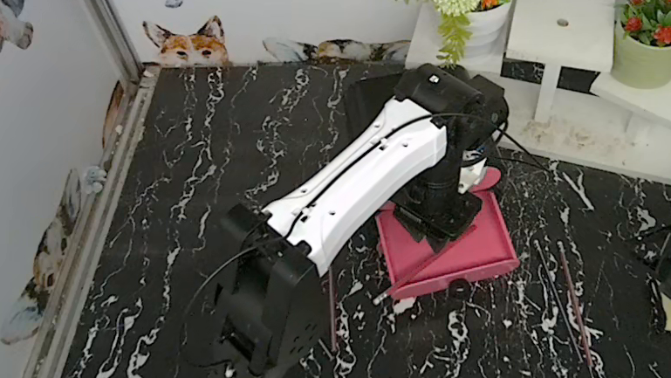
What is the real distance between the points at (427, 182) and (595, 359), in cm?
38.8
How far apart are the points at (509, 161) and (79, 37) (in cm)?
78.6
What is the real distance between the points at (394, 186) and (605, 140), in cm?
61.2
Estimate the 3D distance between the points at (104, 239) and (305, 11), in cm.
50.8
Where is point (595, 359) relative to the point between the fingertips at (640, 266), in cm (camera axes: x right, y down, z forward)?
-2.1, 15.2, 11.8
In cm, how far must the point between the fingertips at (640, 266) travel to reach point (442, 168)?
27.6
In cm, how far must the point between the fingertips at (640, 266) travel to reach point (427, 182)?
27.9
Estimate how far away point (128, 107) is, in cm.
123.2
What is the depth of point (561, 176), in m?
1.079
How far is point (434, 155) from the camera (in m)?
0.619
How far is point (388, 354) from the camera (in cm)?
88.8
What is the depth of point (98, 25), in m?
1.147
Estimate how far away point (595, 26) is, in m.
0.973
